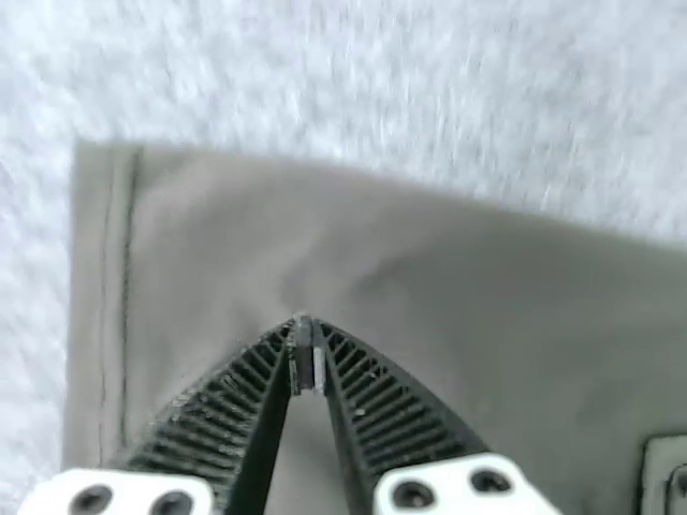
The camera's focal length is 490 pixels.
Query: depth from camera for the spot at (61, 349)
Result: 6.3 in, roughly.
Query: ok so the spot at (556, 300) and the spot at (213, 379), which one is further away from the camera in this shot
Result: I think the spot at (556, 300).
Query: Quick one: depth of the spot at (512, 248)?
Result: Approximately 6.8 in.
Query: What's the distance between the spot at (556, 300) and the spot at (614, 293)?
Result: Best guess: 0.8 in.
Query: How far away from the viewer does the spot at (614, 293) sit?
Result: That's 6.9 in.
